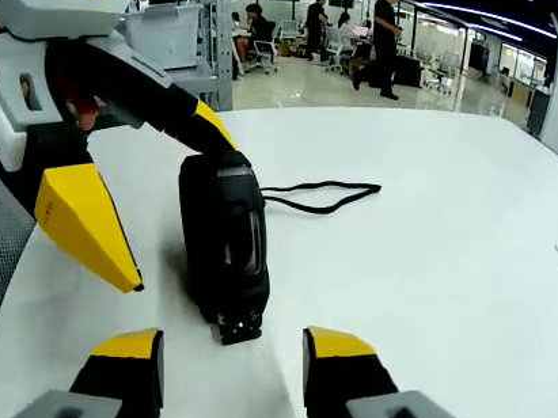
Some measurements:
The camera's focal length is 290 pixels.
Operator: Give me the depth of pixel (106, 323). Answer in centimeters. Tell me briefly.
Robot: The camera sees pixel (106, 323) at a depth of 15.1 centimeters.
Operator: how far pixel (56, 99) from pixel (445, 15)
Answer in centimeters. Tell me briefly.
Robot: The distance of pixel (56, 99) from pixel (445, 15) is about 709.1 centimeters.
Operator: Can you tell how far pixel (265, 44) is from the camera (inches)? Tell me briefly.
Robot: The camera is separated from pixel (265, 44) by 149.6 inches.
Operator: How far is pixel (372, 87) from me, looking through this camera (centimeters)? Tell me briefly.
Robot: Measured from the camera, pixel (372, 87) is 400.4 centimeters away.
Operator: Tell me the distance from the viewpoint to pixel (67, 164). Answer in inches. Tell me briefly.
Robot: From where the picture was taken, pixel (67, 164) is about 2.8 inches away.
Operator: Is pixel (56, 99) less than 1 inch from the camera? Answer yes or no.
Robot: no
